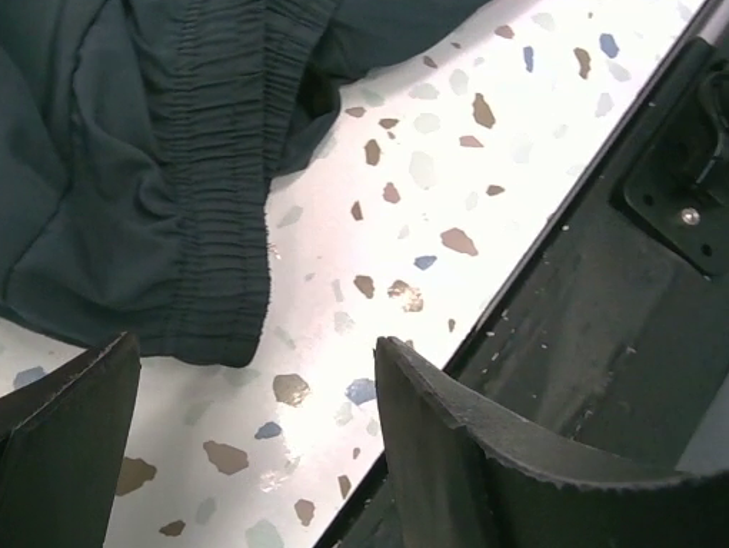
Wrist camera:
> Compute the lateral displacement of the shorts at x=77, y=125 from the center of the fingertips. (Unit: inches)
From here, 2.8 in to the left.
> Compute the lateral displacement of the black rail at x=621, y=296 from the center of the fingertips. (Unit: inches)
From here, 7.1 in to the right.
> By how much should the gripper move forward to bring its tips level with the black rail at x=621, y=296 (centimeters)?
About 9.2 cm.
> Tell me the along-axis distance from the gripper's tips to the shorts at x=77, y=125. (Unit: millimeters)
About 99 mm.
